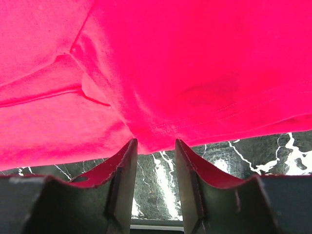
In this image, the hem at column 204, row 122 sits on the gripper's right.
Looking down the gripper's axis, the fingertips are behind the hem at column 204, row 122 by 22 mm.
